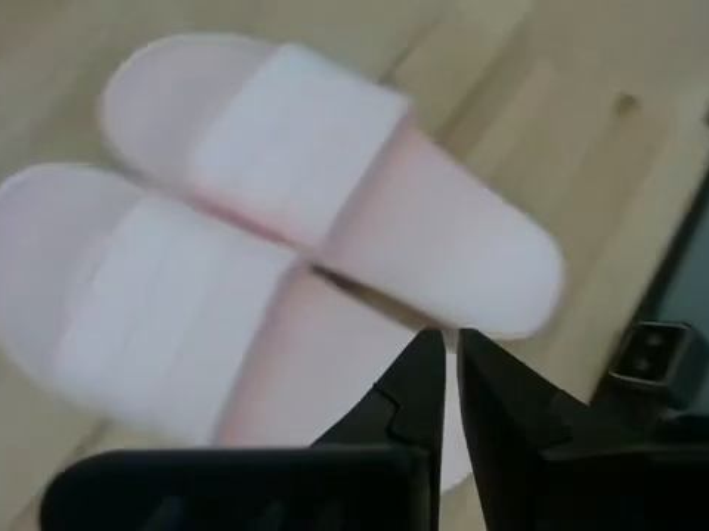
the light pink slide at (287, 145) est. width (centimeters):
9.0
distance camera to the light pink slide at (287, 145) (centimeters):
21.6
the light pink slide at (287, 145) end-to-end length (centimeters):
25.2
